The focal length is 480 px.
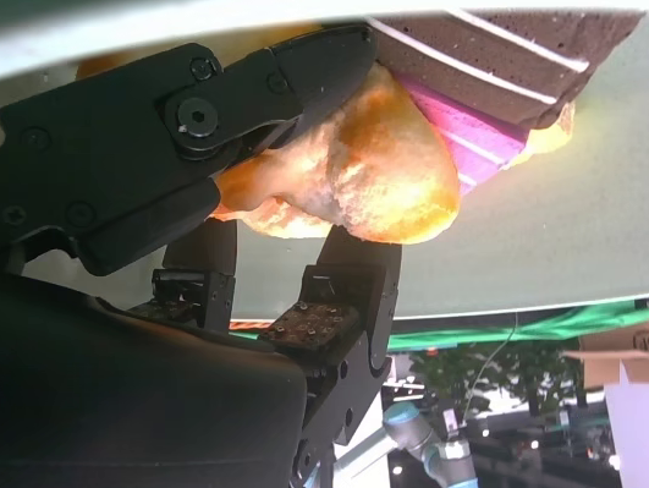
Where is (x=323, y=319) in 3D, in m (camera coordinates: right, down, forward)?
(0.000, 0.018, 0.111)

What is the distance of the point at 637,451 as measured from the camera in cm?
238.9

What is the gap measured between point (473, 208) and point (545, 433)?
5972mm

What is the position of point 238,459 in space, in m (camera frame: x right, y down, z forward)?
(-0.013, 0.032, 0.071)

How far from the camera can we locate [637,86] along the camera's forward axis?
0.14m

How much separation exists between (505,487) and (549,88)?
19.919 ft

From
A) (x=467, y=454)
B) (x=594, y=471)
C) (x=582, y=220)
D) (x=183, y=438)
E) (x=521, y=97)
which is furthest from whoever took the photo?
(x=594, y=471)

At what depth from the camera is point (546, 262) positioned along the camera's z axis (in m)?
0.19

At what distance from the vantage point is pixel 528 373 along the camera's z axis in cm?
421.3

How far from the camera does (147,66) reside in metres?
0.08

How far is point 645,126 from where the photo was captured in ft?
0.48

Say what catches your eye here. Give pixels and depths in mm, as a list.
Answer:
- pink cake (474,132): 118 mm
- bread (363,175): 106 mm

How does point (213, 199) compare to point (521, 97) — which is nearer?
point (213, 199)

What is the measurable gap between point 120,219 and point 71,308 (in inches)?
0.69

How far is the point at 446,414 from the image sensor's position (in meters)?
1.18

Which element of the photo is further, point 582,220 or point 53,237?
point 582,220

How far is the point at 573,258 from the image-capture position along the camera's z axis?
18.2 cm

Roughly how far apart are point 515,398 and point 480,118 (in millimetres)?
4834
